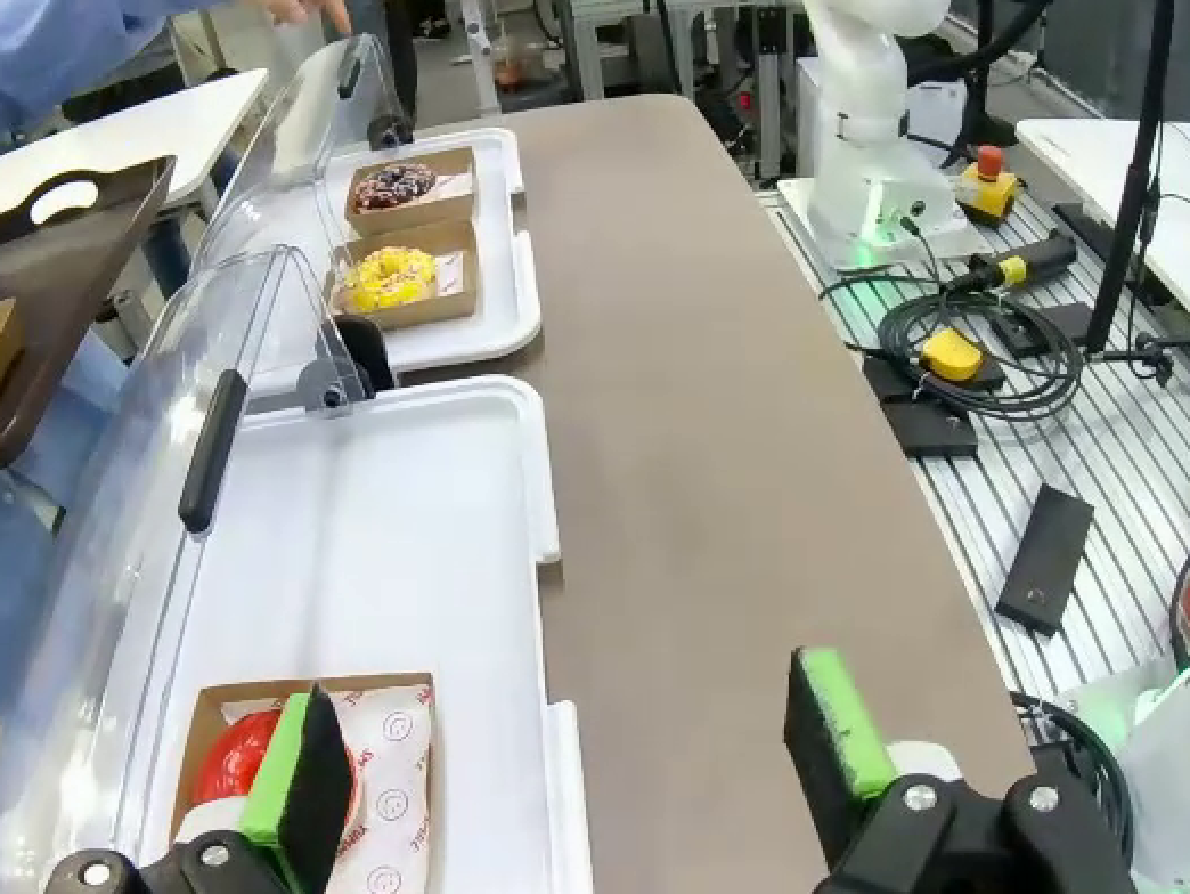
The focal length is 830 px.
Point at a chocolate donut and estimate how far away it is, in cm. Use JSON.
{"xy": [395, 183], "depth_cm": 86.2}
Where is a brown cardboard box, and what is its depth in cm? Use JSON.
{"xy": [452, 238], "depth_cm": 80.4}
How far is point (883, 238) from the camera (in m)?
0.921
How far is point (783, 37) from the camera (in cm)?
214.6
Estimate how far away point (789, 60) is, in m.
2.189
